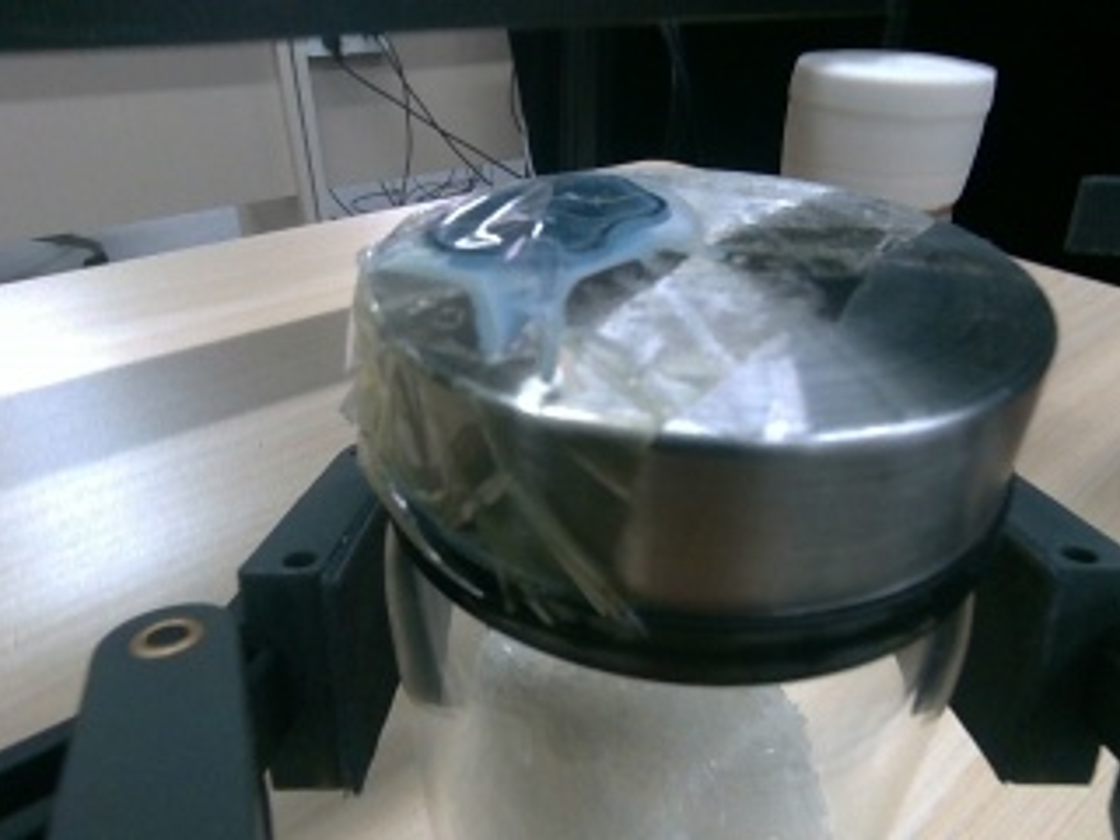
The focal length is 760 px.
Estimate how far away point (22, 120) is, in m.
1.277
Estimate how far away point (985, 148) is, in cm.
108.5
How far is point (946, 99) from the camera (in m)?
0.307
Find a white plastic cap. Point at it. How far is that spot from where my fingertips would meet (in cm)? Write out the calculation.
Where the fingertips would meet: pixel (659, 464), depth: about 11.2 cm
White plastic cap: pixel (887, 110), depth: about 30.9 cm
Ahead = object depth - fingertip depth = 30.9 - 11.2 = 19.7 cm
Right of the fingertips: about 11.3 cm
Down from the fingertips: about -13.3 cm
Straight-line distance = sqrt(ahead^2 + right^2 + down^2) = sqrt(19.7^2 + 11.3^2 + (-13.3)^2) = 26.3 cm
